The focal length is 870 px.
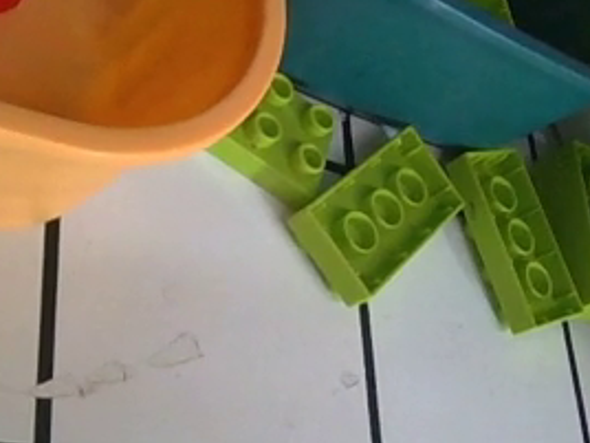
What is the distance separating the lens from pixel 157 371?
20.9 centimetres

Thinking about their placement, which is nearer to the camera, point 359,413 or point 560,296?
point 359,413

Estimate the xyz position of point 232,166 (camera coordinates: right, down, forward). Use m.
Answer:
(-0.018, -0.015, 0.252)

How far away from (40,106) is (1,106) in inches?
3.30

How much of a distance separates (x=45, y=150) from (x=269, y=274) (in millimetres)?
114

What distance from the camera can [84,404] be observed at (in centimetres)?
19.3

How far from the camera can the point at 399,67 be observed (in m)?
0.26

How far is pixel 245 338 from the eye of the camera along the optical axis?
0.23 m

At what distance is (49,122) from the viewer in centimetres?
13.8

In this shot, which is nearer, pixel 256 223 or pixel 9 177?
pixel 9 177

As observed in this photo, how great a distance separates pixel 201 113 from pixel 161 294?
7.2 centimetres

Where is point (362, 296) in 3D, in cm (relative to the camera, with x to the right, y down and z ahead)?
(1.9, 2.1, 24.7)

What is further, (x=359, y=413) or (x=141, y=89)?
(x=359, y=413)

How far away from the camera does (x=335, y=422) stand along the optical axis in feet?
0.78

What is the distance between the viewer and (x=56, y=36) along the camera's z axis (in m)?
0.23

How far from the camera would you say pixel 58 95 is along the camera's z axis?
0.720 feet

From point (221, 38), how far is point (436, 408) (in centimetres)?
13.4

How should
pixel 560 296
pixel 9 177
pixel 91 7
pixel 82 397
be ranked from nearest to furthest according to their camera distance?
1. pixel 9 177
2. pixel 82 397
3. pixel 91 7
4. pixel 560 296

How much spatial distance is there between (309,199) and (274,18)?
0.270ft

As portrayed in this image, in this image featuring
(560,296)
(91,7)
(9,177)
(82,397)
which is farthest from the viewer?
(560,296)

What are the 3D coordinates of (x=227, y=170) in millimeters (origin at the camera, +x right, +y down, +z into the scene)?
(-20, -14, 251)

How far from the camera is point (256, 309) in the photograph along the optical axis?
0.24 metres

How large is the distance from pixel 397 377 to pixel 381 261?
3.5 cm
